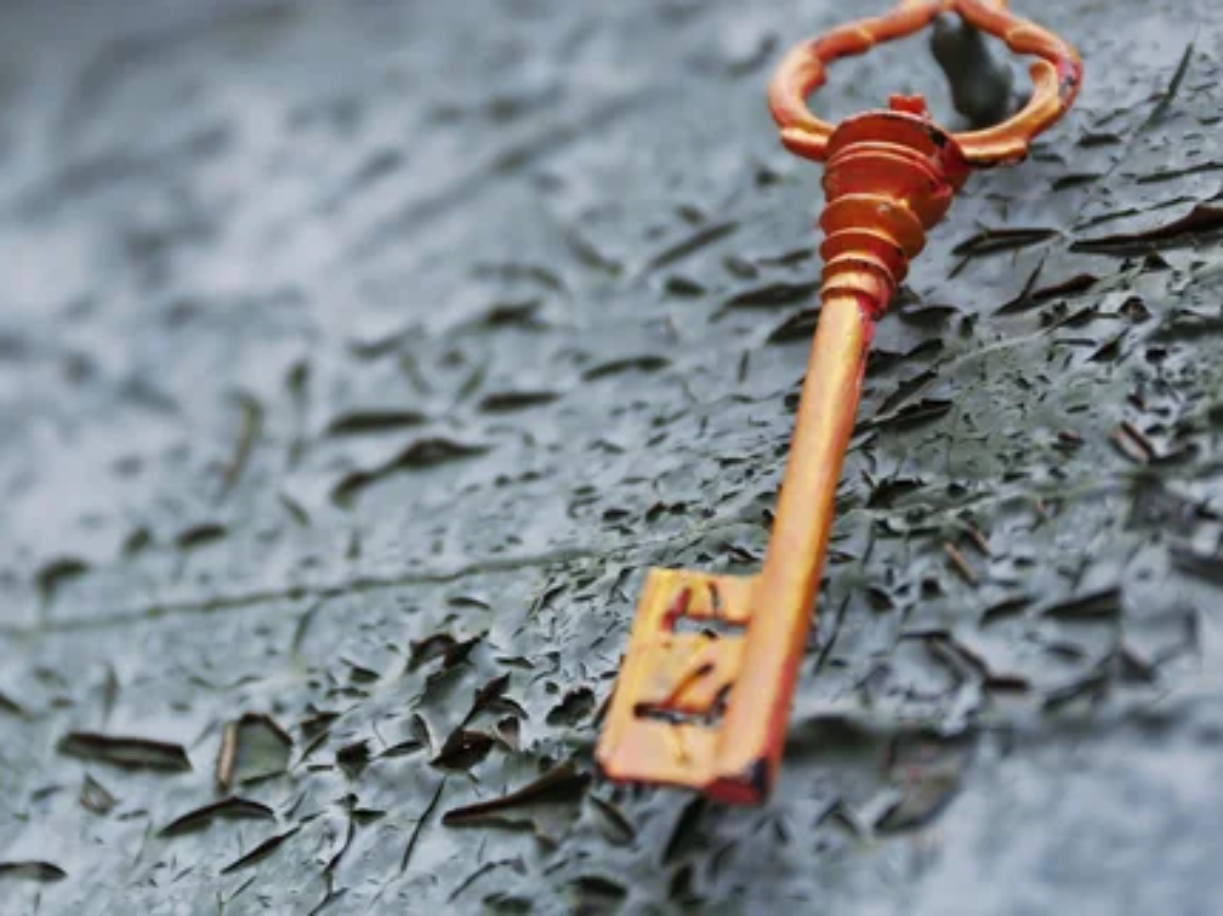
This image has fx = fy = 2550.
Looking at this photo, what's the depth of the key blade?
~174 millimeters

How far is the key handle loop from where the picture was taken?
~217 millimeters

How far away from the viewer does the spot at [1150, 459] sit?
~186 millimeters

Distance of the spot at [1187, 260] relative to the key handle loop at [905, 24]?
~33 millimeters

how far away is the spot at [1187, 260] from the camera in this shot
~200 millimeters

camera to the spot at [433, 741] distance pls
~201 millimeters

I want to know how far the spot at [465, 504] is from the camera.
~228 millimeters

